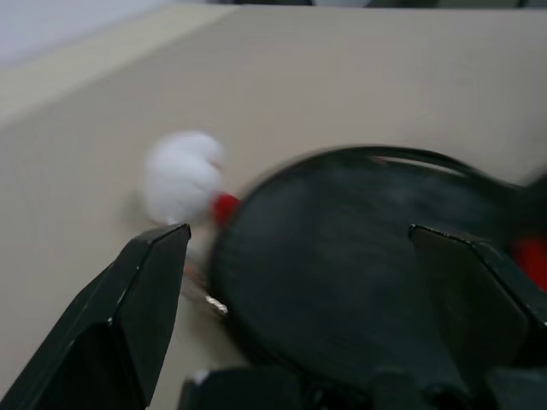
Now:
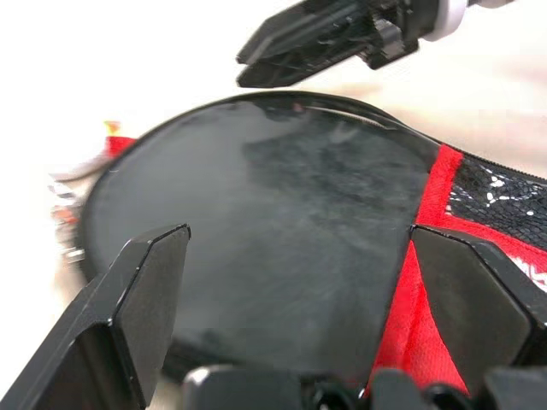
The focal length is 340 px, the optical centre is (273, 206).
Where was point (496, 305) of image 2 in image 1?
on the gripper
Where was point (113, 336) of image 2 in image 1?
on the gripper
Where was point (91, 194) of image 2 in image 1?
[208, 260]
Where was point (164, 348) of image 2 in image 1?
on the gripper
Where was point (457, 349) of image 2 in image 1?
on the gripper
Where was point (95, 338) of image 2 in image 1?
on the gripper
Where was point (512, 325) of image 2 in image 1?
on the gripper
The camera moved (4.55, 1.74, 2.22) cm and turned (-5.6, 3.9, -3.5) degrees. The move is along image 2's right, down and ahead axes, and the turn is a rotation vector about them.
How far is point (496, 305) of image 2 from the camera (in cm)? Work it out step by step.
In image 1: it moves with the camera, so can't triangulate
Estimated depth ≈ 6.6 cm
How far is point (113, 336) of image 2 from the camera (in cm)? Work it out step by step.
In image 1: it moves with the camera, so can't triangulate
Estimated depth ≈ 5.9 cm
